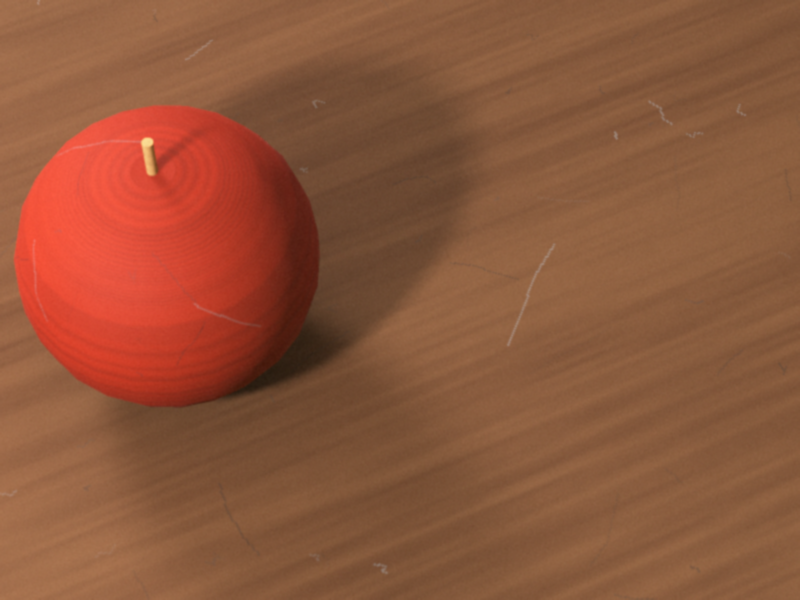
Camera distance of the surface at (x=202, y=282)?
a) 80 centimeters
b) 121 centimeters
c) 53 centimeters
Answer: c
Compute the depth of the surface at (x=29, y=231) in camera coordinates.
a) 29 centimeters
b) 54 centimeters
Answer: b
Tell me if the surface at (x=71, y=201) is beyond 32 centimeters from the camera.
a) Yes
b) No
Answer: a
